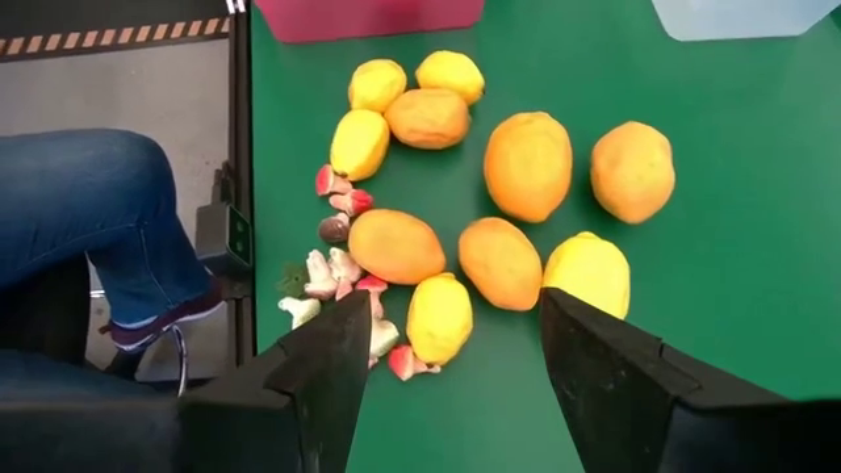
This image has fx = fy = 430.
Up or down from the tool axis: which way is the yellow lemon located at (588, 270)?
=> down
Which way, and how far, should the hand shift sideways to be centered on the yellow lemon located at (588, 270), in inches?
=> 4.6 in to the right
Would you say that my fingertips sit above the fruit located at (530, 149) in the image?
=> no
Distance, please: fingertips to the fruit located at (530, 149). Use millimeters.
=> 275 mm
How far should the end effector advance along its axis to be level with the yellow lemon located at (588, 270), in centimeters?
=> 20.0 cm
